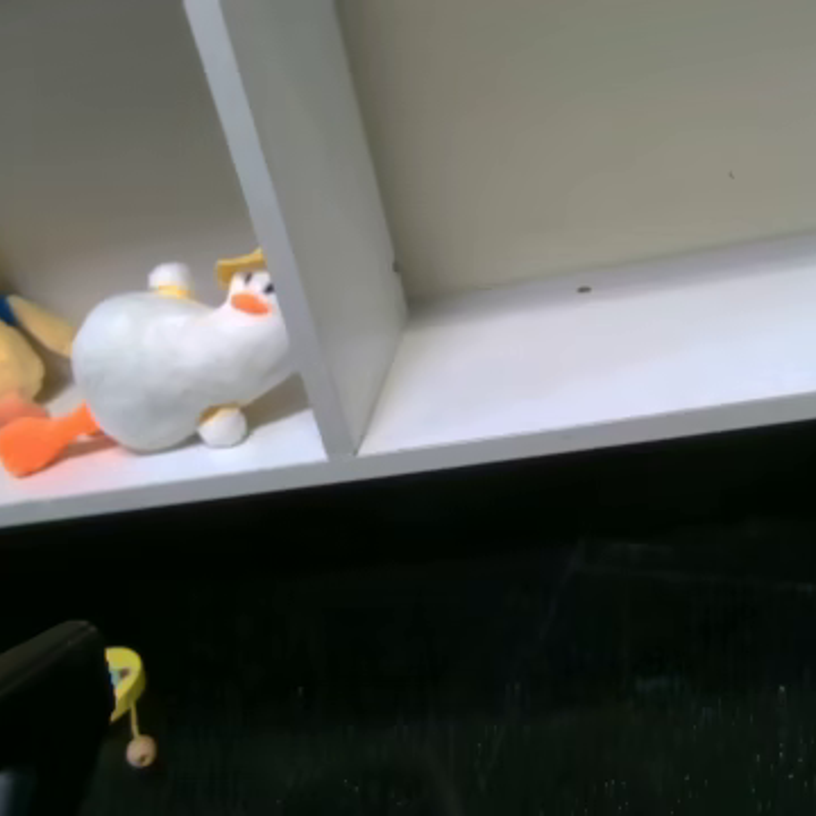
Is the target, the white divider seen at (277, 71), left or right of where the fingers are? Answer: left
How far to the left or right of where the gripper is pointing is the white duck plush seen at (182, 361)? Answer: left by 13.3 cm
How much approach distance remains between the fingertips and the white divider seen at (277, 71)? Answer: 25.5 cm
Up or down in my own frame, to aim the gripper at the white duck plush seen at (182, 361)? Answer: down
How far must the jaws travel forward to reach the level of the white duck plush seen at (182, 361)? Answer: 23.9 cm
